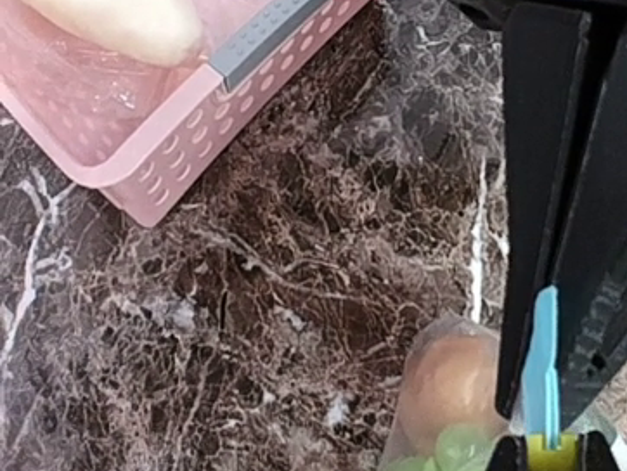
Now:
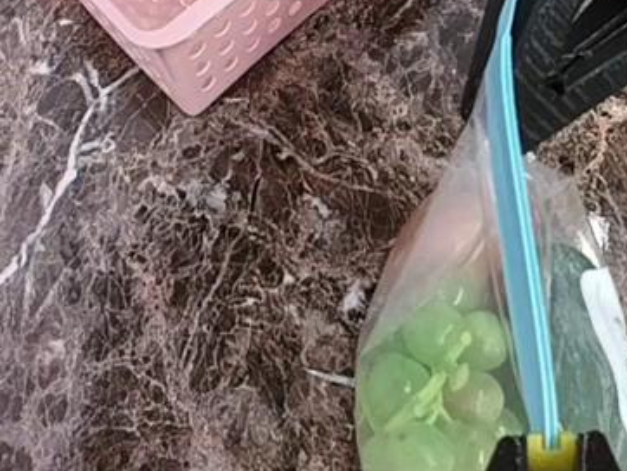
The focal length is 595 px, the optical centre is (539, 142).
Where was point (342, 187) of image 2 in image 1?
[313, 297]
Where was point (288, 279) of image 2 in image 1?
[268, 398]
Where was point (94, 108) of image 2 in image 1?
[45, 220]
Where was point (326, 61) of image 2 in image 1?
[284, 157]
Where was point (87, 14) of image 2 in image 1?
hidden
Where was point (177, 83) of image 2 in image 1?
[128, 205]
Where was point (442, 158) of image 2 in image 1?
[415, 256]
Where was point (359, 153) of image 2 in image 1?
[328, 257]
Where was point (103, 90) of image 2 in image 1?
[52, 200]
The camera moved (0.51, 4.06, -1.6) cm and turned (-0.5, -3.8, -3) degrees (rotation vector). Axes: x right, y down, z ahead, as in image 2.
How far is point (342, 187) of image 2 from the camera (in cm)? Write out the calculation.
Same point in image 1: (313, 297)
Lens distortion: too large to triangulate
Estimated depth ≈ 27.1 cm
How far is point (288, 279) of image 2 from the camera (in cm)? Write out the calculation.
Same point in image 1: (268, 398)
Lens distortion: too large to triangulate
Estimated depth ≈ 24.7 cm
